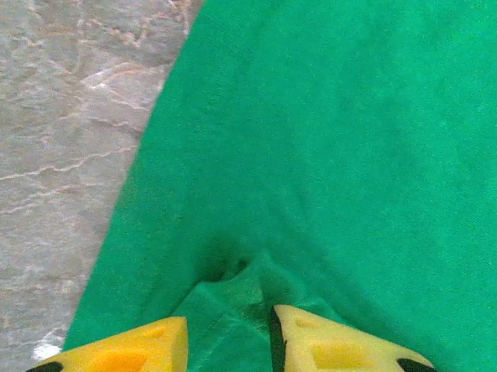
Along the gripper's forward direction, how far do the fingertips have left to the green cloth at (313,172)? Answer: 0.031 metres
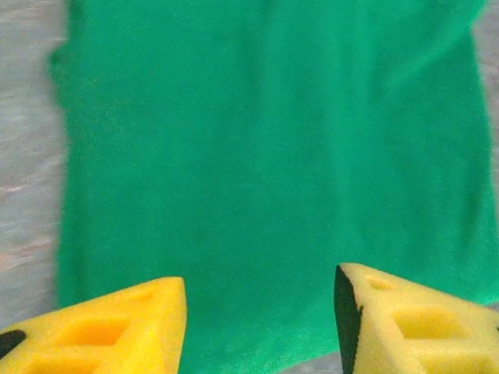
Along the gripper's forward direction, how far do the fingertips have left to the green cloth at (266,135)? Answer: 0.123 metres
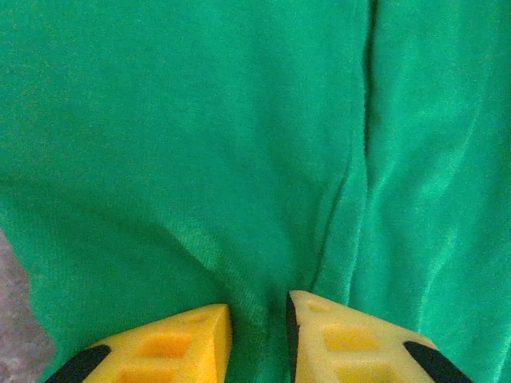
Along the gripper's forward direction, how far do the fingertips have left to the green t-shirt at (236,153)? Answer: 0.015 metres
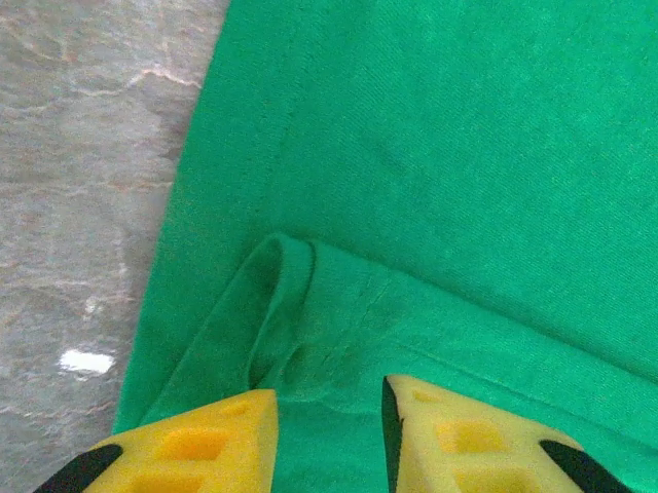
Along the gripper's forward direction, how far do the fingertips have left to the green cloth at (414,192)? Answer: 0.029 metres
